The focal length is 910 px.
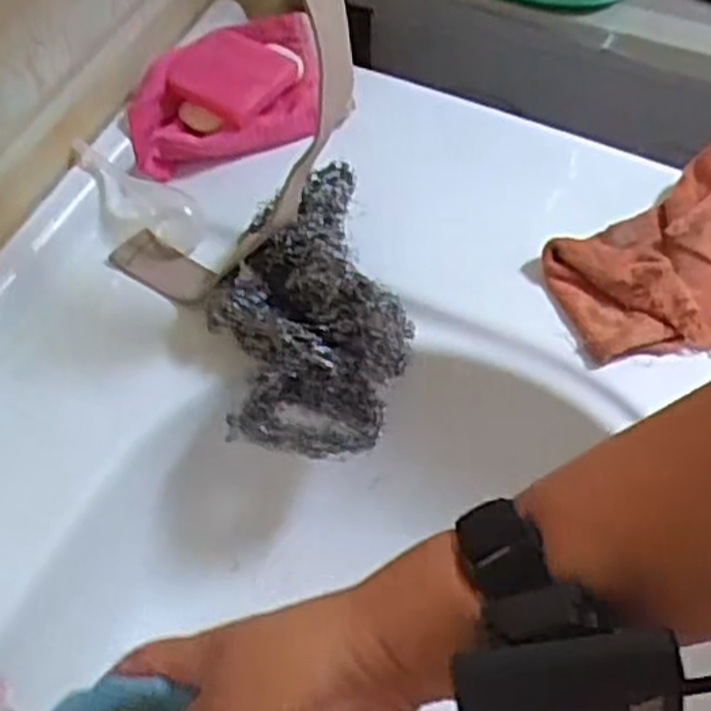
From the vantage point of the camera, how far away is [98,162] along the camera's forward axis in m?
0.546

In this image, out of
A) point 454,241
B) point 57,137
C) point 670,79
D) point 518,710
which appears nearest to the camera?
point 518,710

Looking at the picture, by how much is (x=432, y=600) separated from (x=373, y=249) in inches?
16.57

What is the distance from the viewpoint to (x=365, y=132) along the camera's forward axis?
0.605 metres

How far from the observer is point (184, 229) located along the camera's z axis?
53.6 cm

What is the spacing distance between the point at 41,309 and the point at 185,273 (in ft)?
0.275

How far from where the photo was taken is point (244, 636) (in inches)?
13.97

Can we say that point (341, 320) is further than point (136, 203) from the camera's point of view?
No

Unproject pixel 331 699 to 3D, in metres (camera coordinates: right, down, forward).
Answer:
(-0.009, 0.123, 0.321)

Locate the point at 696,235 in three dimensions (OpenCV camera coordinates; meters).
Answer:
(0.189, -0.066, 0.511)

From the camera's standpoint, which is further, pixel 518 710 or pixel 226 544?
pixel 226 544

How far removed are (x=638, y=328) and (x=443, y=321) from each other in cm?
10.4

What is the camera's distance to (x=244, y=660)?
345 millimetres

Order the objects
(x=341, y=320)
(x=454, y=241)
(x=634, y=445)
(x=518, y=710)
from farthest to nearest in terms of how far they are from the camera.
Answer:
(x=454, y=241) > (x=341, y=320) > (x=634, y=445) > (x=518, y=710)

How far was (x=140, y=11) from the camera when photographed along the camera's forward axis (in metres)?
0.579

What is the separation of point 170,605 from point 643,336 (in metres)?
0.308

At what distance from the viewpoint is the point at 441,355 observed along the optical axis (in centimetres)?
50.1

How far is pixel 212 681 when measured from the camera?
343 mm

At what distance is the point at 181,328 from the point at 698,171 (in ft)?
1.022

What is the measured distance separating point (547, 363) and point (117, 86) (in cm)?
32.2

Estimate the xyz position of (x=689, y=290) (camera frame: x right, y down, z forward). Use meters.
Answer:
(0.183, -0.036, 0.502)

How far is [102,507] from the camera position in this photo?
0.470m

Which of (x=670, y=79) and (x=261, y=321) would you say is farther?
(x=670, y=79)
